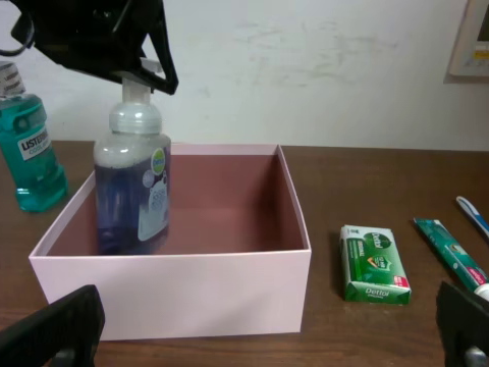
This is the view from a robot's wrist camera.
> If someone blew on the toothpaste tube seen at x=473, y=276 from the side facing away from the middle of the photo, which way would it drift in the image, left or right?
left
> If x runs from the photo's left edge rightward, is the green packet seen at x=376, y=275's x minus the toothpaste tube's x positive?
no
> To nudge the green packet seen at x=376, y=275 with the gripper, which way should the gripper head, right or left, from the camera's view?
right
